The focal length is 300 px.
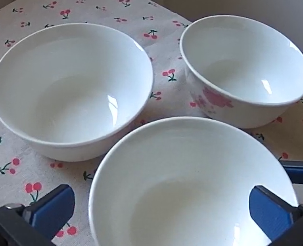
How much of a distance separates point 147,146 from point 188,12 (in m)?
0.67

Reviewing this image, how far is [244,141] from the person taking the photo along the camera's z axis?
16.3cm

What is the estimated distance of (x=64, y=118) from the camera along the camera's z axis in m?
0.22

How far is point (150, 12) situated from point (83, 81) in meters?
0.14

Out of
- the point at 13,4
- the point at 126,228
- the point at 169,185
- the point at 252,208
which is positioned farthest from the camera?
the point at 13,4

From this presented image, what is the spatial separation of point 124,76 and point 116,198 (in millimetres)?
97

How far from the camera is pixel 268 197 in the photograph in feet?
0.40

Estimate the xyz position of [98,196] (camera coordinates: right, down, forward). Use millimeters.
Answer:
(-26, 36, 140)

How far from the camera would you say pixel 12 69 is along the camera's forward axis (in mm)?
188

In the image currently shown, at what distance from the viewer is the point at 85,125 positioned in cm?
22.1

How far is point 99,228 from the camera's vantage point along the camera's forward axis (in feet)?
0.44

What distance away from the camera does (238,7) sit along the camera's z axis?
25.36 inches

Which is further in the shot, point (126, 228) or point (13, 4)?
point (13, 4)

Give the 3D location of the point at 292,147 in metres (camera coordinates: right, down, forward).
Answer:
(0.118, 0.021, 0.226)

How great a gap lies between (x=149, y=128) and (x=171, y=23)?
0.19 metres

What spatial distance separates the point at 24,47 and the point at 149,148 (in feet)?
0.39

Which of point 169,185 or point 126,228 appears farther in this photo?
point 169,185

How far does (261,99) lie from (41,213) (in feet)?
0.70

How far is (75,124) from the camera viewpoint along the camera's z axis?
8.67 inches

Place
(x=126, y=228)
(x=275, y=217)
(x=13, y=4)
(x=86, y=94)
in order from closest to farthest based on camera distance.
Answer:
(x=275, y=217)
(x=126, y=228)
(x=86, y=94)
(x=13, y=4)

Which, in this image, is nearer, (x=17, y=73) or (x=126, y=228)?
(x=126, y=228)

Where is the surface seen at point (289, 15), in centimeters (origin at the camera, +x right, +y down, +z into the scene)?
(30.1, -23.5, 56.8)

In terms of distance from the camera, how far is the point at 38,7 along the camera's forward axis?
310mm
